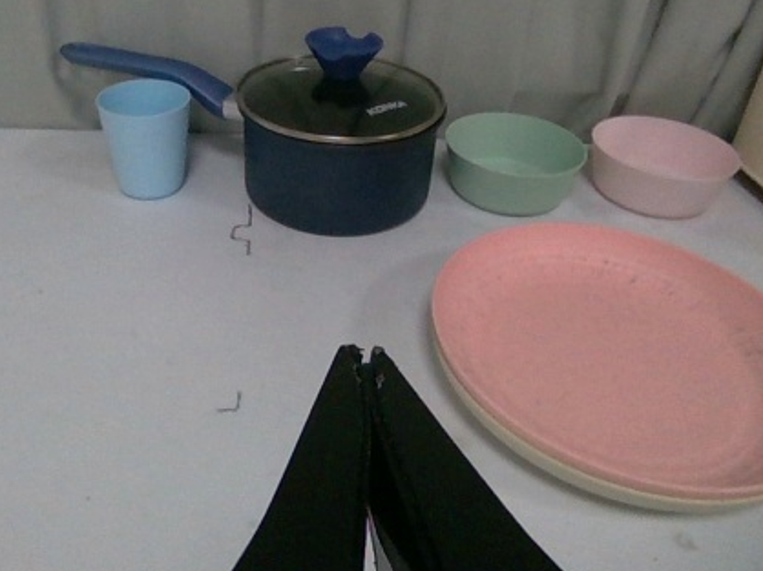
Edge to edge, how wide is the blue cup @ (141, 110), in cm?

About 6.5 cm

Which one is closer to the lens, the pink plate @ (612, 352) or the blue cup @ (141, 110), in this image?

The pink plate

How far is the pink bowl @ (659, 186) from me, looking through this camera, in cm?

About 59.8 cm

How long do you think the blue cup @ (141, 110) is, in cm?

About 10.3 cm

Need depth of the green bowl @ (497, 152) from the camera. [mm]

About 678 mm

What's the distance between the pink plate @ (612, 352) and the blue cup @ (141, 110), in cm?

About 41.2 cm

